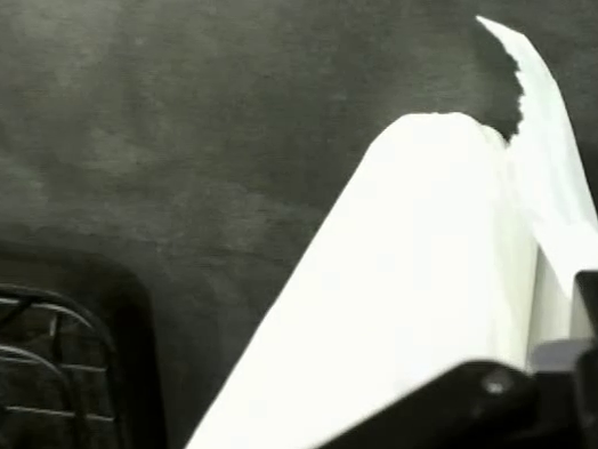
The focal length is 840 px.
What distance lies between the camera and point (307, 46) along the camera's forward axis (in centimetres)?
32.7

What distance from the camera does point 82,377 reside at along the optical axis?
377 mm

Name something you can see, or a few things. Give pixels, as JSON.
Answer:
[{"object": "roll", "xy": [377, 325]}]

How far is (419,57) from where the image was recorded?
1.031 ft

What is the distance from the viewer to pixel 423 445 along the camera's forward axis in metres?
0.10

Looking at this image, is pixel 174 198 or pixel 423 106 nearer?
pixel 423 106

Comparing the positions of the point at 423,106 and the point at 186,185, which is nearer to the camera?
the point at 423,106

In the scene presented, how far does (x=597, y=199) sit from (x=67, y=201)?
22.8cm

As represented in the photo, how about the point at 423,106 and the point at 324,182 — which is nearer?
the point at 423,106

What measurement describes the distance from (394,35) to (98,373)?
187mm

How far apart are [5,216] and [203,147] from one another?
0.11 meters

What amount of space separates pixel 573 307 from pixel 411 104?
7.10 inches

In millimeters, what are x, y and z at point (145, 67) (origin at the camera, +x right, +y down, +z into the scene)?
(-59, -62, 353)

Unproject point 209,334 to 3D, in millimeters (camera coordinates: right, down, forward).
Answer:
(-40, 51, 403)

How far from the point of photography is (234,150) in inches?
14.04

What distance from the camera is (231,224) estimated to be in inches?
14.68

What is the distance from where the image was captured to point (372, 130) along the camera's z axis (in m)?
0.33

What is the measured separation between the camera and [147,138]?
0.37 metres
